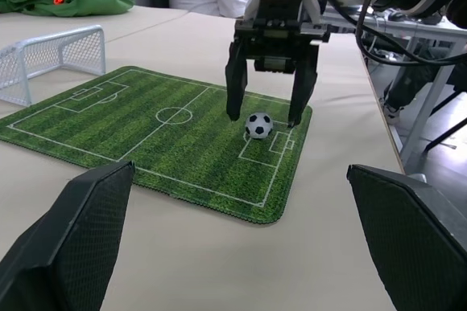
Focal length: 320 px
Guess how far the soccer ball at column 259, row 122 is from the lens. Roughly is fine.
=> 26 cm
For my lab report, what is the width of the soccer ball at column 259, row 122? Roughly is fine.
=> 2 cm
